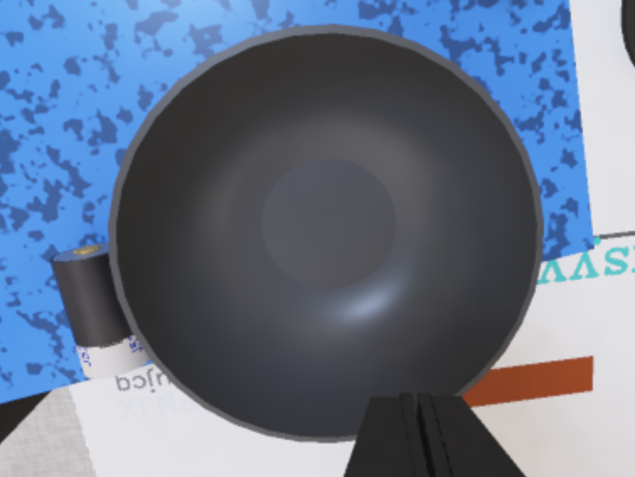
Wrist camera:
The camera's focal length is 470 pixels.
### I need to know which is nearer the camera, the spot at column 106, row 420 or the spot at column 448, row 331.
The spot at column 448, row 331.

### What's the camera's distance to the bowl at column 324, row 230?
0.247 metres.

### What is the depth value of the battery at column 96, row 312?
0.229 metres.

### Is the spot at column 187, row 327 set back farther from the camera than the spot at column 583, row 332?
No.

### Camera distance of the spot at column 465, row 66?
0.230 metres.

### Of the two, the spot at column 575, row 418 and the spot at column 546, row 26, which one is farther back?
The spot at column 575, row 418.

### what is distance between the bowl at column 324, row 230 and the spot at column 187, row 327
0.082 metres.

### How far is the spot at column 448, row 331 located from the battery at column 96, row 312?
0.169 metres.

